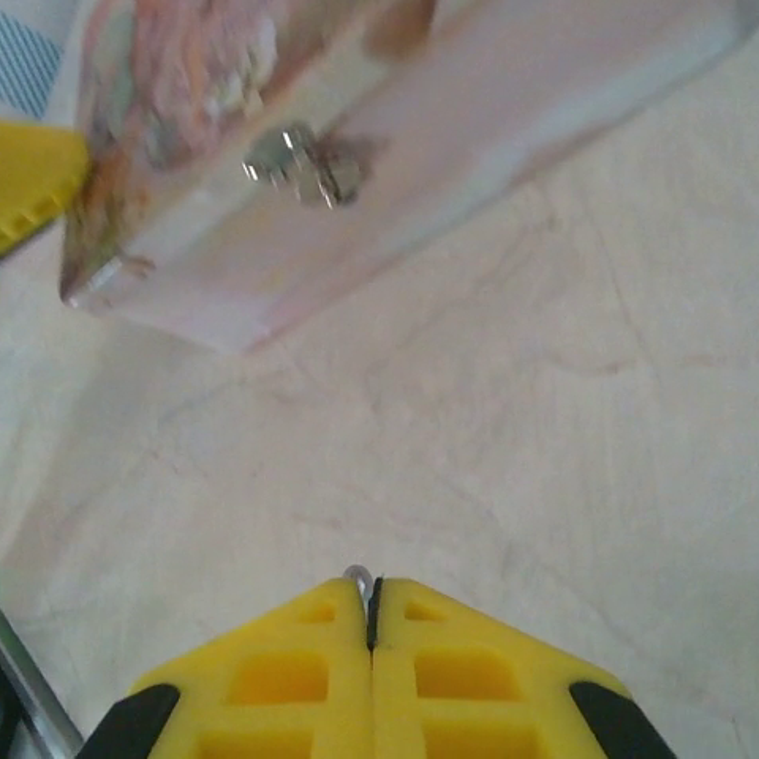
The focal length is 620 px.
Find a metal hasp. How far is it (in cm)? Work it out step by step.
Location: (321, 173)
Edge pixels: (257, 141), (358, 190)
Size in pixels = sqrt((358 - 257)^2 + (190 - 141)^2) = 112 px
Real size ≈ 3.5 cm
Depth = focal length * real size / size in pixels = 620 * 3.5 / 112 = 19.4 cm
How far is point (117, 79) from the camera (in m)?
0.254
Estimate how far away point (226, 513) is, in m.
0.282
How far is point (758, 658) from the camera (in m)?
0.139
